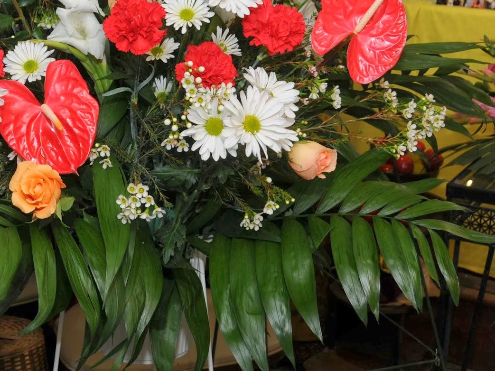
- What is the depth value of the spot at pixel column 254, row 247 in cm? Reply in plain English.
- Approximately 135 cm.
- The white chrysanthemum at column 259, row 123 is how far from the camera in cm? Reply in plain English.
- I'd estimate 126 cm.
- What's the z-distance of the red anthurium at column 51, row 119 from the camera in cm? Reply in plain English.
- Depth: 129 cm.
